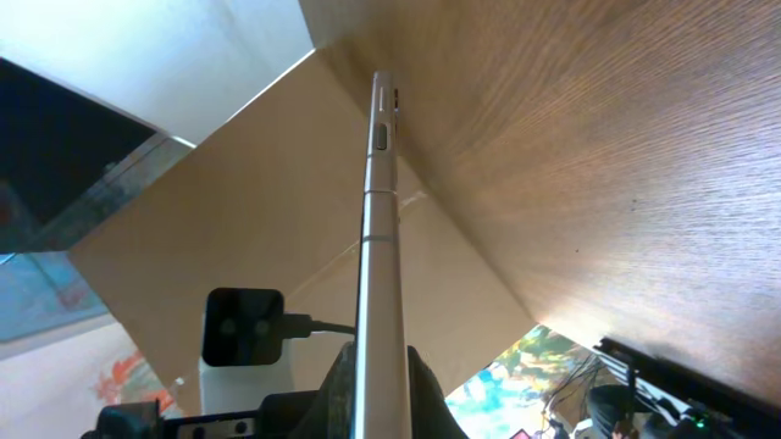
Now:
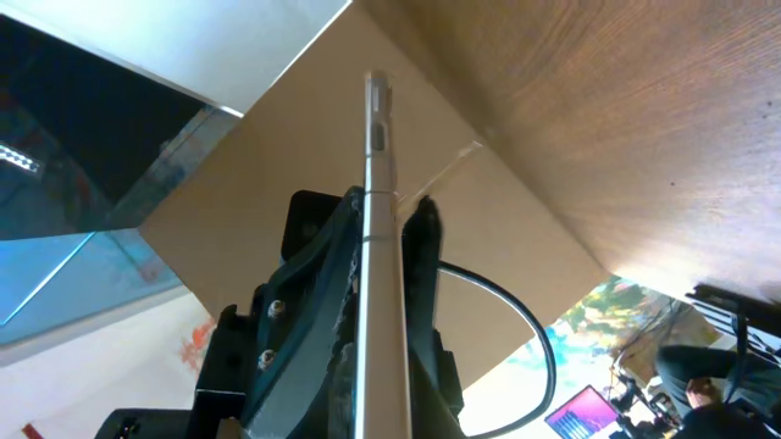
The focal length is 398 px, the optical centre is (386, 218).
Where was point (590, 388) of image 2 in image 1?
[522, 432]
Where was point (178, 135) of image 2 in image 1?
[125, 159]
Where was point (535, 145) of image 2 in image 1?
[471, 203]
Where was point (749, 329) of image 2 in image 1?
[638, 380]
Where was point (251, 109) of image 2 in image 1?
[205, 140]
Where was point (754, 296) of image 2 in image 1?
[643, 352]
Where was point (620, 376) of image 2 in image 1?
[550, 420]
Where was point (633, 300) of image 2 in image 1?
[565, 346]
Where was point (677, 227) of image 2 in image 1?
[584, 287]
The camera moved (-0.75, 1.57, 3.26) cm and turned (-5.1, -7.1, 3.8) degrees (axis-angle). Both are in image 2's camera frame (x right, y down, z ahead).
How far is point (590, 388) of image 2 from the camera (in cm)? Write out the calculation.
In image 1: (522, 432)
Lens distortion: small
Without the rotation = (522, 432) rotated by (5.1, 7.1, -3.8) degrees = (586, 387)
Disparity in x = 586 - 590 = -4 px, too small to triangulate
Estimated depth: about 229.4 cm
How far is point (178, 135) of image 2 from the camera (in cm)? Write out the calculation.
In image 1: (125, 159)
Lens distortion: small
Without the rotation = (125, 159) rotated by (5.1, 7.1, -3.8) degrees = (183, 143)
Disparity in y = 143 - 135 = 8 px, too small to triangulate
Estimated depth: about 103.3 cm
